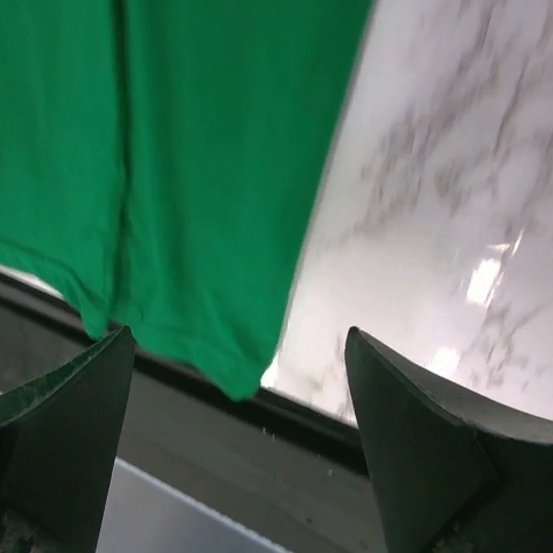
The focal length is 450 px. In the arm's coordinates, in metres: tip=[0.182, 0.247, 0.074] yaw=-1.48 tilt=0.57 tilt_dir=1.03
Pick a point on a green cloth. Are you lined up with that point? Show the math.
Green cloth: pixel (145, 138)
Where the gripper would land: (307, 257)
Offset right in the image ≈ -0.074 m
Offset up in the image ≈ 0.046 m
Image right, in the arm's axes = (cos(yaw), sin(yaw)) = (cos(-1.48), sin(-1.48)) = (0.091, -0.996)
Image up, in the arm's axes = (-sin(yaw), cos(yaw)) = (0.996, 0.091)
Move = offset right × image right + offset up × image up = -0.074 × (0.091, -0.996) + 0.046 × (0.996, 0.091) = (0.039, 0.078) m
Target = tip + move = (0.182, 0.247) + (0.039, 0.078) = (0.221, 0.325) m
Distance to move = √(0.039² + 0.078²) = 0.087 m
Lined up (within 0.02 m)? 0.087 ≥ 0.02, so no
